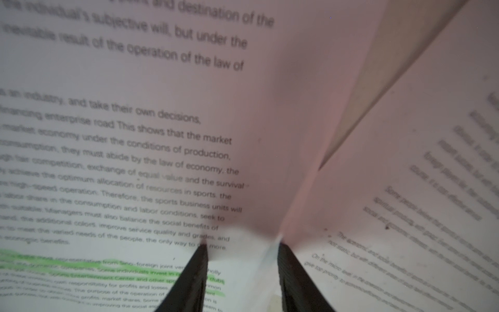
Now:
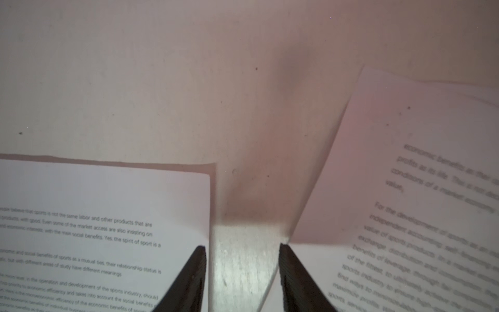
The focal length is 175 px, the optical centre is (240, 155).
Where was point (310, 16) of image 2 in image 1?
out of view
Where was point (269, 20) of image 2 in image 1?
out of view
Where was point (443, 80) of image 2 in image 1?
out of view
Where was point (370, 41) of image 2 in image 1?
out of view
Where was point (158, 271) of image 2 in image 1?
out of view
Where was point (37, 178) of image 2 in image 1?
out of view
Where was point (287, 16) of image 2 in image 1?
out of view
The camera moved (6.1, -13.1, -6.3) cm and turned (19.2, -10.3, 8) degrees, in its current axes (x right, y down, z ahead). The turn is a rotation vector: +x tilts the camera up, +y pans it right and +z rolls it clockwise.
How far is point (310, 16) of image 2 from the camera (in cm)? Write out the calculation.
In image 1: out of view, so can't triangulate
Estimated depth ≈ 9.2 cm
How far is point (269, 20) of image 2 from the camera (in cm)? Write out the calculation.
In image 1: out of view, so can't triangulate
Estimated depth ≈ 9.5 cm
